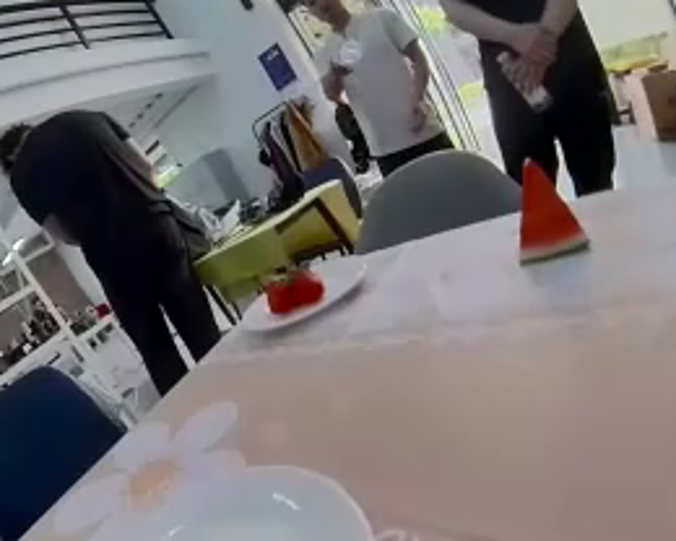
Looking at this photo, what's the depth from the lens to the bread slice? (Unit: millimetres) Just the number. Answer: Can't see any bread slice
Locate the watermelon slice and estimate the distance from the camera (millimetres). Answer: x=552, y=211, 284 mm
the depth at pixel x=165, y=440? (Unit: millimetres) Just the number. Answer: 262
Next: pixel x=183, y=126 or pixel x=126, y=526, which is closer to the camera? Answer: pixel x=126, y=526
